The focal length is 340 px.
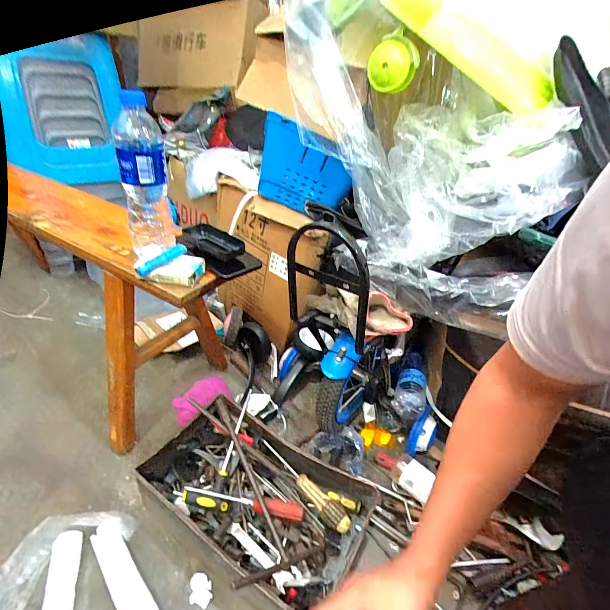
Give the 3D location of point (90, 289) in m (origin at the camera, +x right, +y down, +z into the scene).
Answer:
(-0.681, -0.050, 1.083)

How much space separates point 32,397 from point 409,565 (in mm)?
830

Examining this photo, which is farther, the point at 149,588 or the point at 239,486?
the point at 239,486

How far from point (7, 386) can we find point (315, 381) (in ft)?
2.364

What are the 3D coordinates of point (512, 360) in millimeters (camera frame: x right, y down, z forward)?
(220, 59, 362)

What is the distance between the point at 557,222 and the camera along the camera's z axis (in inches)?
20.38

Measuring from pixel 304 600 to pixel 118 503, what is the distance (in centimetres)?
36.7

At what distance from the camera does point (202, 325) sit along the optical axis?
30.55 inches

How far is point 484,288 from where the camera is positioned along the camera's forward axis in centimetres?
52.4

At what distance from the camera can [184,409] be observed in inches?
29.02

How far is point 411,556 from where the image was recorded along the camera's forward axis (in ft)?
1.186

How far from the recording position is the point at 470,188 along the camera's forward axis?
0.578 metres

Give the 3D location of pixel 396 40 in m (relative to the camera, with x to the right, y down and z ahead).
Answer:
(0.147, -0.427, 0.550)

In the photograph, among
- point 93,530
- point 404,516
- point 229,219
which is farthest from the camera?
point 229,219

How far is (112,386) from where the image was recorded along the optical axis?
63.0cm

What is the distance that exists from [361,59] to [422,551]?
70.9 cm

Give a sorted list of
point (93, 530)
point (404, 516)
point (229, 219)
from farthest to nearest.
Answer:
1. point (229, 219)
2. point (404, 516)
3. point (93, 530)

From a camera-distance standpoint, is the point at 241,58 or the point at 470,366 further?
the point at 241,58

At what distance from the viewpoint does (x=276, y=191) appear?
75.2cm

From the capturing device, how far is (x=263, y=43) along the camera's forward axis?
711 mm

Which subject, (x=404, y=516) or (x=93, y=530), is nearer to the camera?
(x=93, y=530)

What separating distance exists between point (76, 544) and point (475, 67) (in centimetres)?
110.4

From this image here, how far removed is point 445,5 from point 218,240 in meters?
0.470
